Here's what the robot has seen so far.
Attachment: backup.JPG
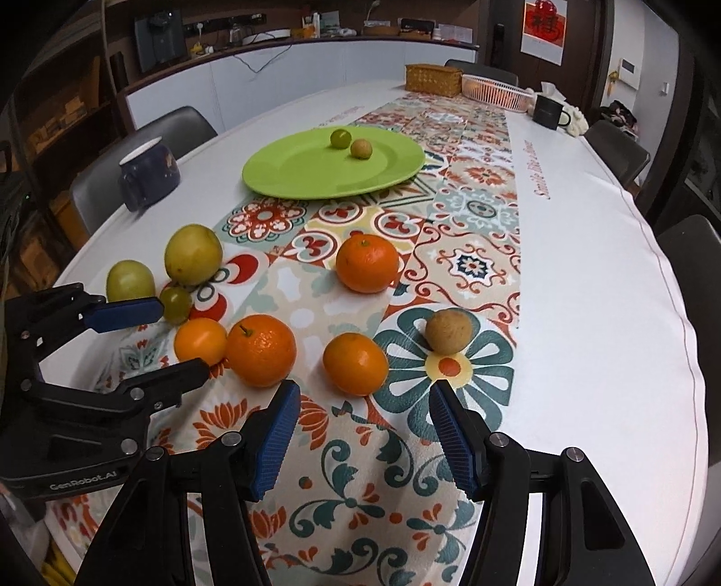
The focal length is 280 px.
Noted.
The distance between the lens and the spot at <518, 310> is 18.0 centimetres.
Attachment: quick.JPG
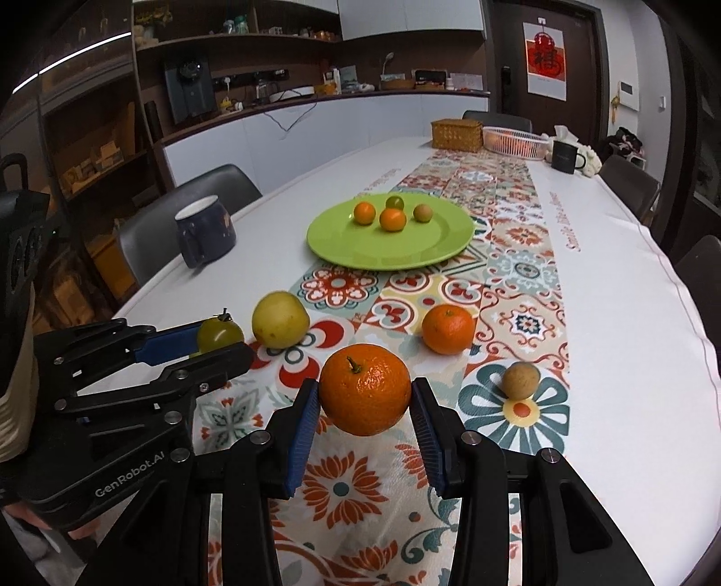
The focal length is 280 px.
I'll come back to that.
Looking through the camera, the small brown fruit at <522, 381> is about 16.2 centimetres away.
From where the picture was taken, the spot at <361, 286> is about 28.9 centimetres away.
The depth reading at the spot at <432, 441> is 8.1 centimetres.
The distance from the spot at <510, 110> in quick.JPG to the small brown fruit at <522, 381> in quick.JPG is 238.0 centimetres.
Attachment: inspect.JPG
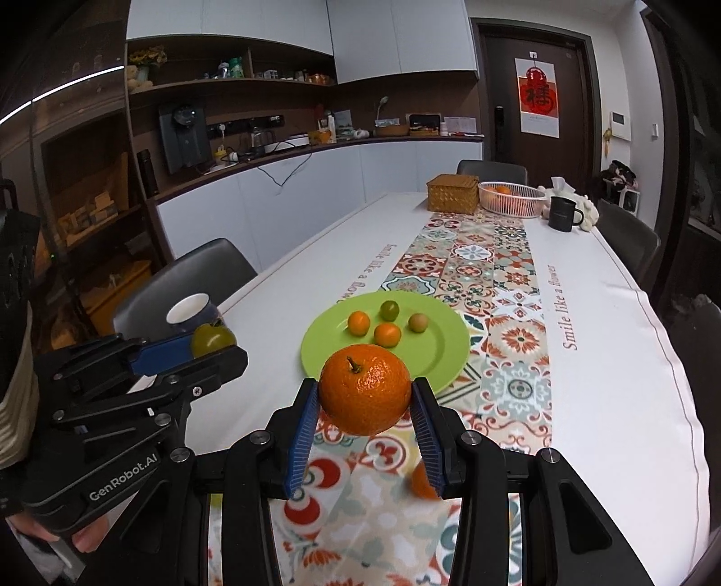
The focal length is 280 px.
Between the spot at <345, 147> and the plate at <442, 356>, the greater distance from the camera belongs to the spot at <345, 147>.
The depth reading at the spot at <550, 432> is 22.6 centimetres.
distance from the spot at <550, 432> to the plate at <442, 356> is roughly 16.1 centimetres
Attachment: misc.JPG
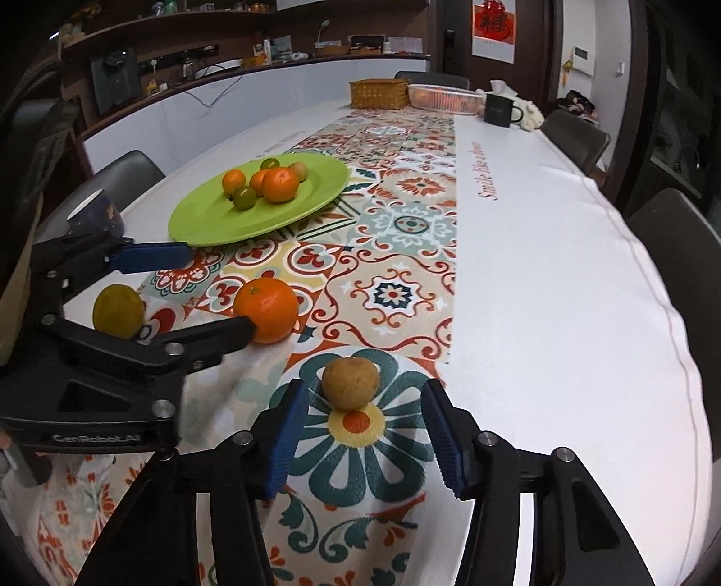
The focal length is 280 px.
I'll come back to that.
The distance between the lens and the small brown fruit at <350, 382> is 12.5 centimetres.
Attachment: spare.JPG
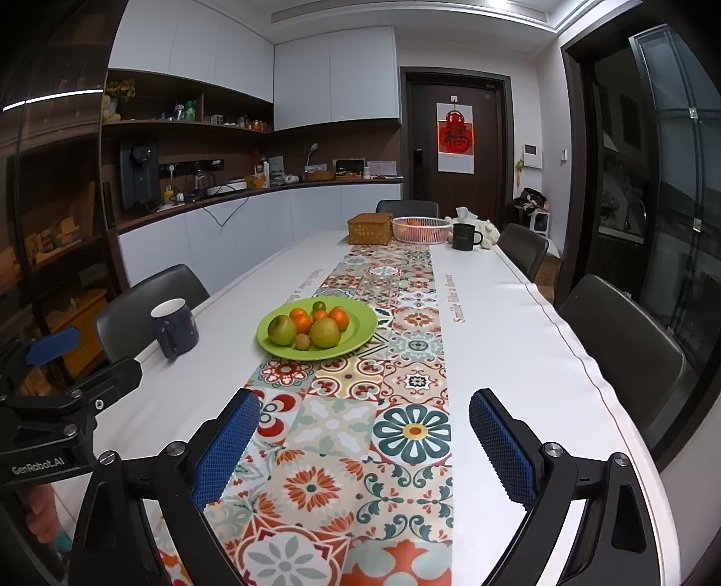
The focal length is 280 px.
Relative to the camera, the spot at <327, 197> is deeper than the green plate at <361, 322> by 152.4 centimetres.
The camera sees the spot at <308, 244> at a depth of 112.2 centimetres.
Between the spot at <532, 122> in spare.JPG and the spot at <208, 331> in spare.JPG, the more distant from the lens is the spot at <532, 122> in spare.JPG.
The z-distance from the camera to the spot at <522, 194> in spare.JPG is 190.2 centimetres.
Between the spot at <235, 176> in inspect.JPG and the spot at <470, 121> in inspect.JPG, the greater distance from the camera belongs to the spot at <470, 121> in inspect.JPG.
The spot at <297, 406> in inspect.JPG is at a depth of 9.7 centimetres.
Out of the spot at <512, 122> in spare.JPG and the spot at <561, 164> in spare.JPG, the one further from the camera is the spot at <512, 122> in spare.JPG.
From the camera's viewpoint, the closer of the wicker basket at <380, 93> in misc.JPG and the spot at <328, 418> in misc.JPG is the spot at <328, 418> in misc.JPG.
